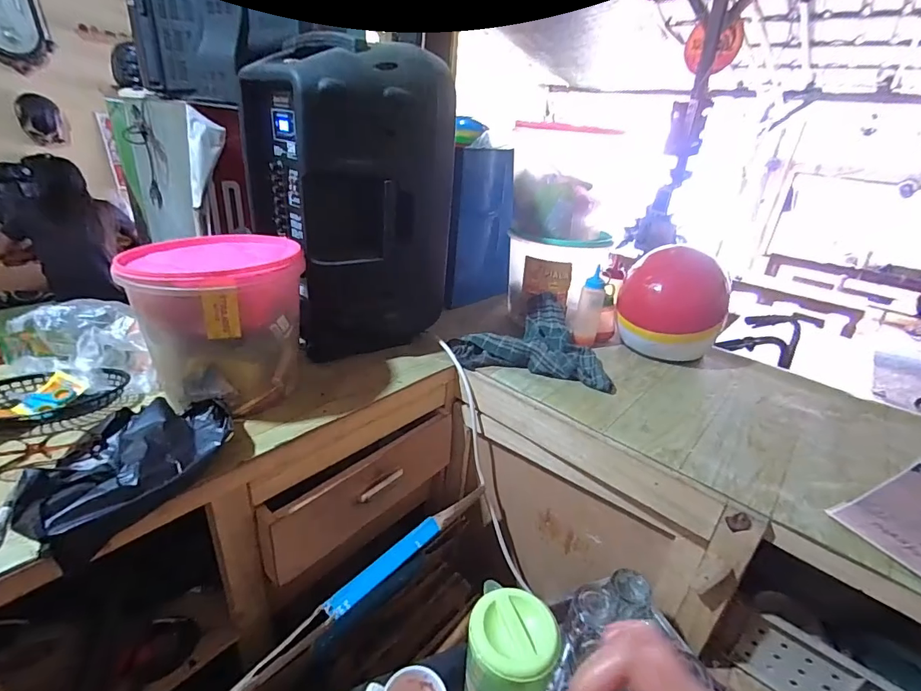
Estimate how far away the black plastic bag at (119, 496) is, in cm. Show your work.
Edges: (28, 538), (211, 399)
Actual size: about 29.1 cm
Size in pixels = sqrt((211 - 28)^2 + (538 - 399)^2) = 230 px
Focal length: about 440 px
Depth = focal length * actual size / size in pixels = 440 * 29.1 / 230 = 55.7 cm
